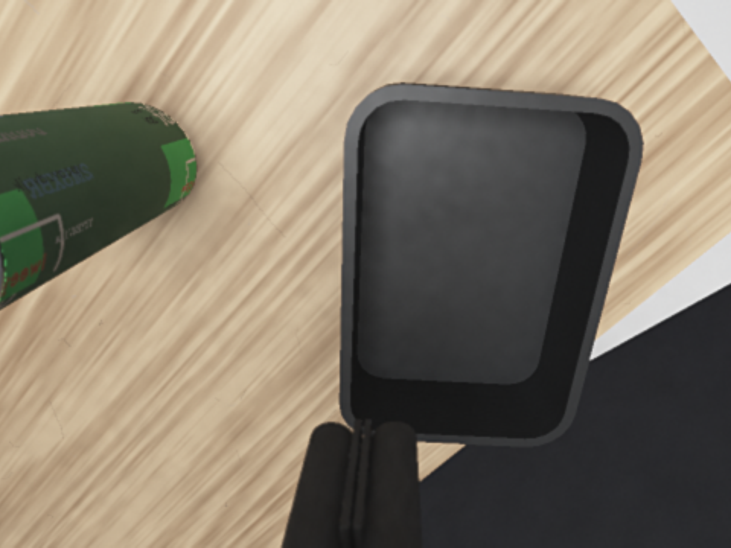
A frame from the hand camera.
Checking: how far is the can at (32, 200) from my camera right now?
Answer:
13.6 centimeters.
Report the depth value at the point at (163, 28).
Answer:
22.1 centimeters.
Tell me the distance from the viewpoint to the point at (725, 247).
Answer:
24.5 centimeters.
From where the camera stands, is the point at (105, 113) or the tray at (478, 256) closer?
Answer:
The point at (105, 113).
